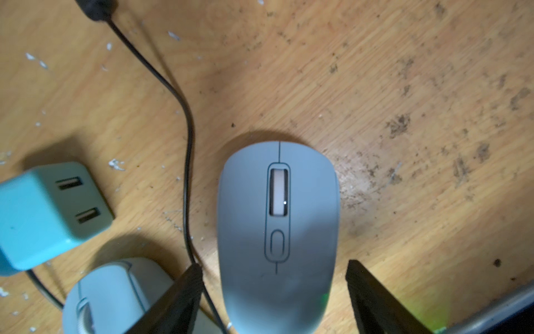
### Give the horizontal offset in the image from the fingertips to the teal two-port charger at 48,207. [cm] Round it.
About 11 centimeters left.

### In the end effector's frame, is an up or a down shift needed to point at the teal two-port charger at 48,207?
Shift up.

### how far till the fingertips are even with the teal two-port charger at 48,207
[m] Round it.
Roughly 0.01 meters.

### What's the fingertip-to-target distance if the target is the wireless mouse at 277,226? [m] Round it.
0.03 meters from the fingertips.

